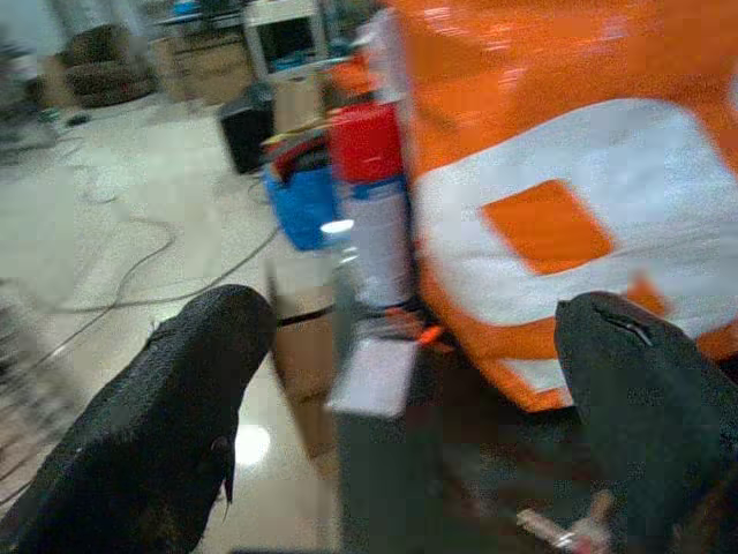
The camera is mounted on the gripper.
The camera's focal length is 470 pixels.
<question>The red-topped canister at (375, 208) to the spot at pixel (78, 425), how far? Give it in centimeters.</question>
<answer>34.5 cm</answer>
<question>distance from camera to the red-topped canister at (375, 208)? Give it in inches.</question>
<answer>15.5 in</answer>
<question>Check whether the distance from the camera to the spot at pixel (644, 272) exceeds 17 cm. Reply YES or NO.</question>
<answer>YES</answer>
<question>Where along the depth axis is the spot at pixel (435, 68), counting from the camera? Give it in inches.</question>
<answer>10.4 in</answer>
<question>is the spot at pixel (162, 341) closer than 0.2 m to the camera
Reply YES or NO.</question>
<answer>YES</answer>
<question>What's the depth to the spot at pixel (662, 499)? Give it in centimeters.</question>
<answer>6.5 cm</answer>
